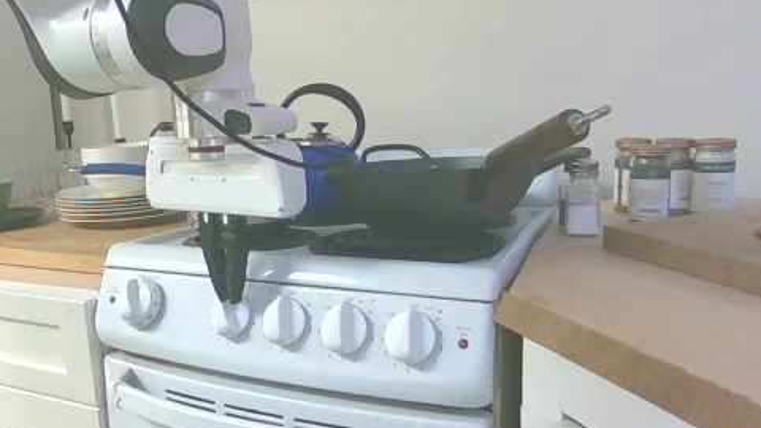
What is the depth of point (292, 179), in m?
0.600
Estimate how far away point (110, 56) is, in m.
0.535
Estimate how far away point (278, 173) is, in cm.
58.9
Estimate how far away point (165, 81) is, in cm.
54.7
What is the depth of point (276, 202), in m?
0.598
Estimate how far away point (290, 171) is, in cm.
60.0
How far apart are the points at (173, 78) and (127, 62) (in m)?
0.041
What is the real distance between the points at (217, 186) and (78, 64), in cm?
17.6
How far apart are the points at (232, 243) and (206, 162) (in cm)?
8.8
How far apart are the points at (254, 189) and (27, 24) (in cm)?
25.6
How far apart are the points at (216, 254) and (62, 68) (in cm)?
23.8
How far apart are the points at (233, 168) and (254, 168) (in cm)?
2.7
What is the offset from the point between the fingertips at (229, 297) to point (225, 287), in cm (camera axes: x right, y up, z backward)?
-0.2, 1.2, 1.5
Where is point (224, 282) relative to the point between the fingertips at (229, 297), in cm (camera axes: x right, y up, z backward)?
-0.3, 1.7, 1.5
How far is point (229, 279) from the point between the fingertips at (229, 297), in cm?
2.9
